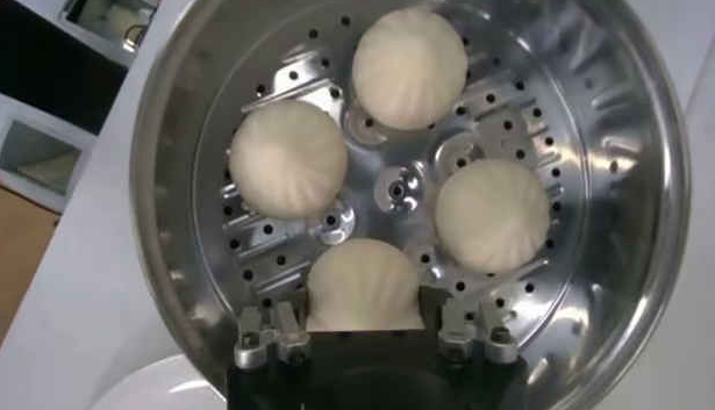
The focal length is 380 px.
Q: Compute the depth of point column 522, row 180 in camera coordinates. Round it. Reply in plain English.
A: The camera depth at point column 522, row 180 is 23 cm.
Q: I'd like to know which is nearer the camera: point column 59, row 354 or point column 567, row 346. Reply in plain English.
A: Comparing point column 59, row 354 and point column 567, row 346, the smaller distance from the camera belongs to point column 567, row 346.
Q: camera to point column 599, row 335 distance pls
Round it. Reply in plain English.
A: The photo places point column 599, row 335 at a depth of 21 cm.
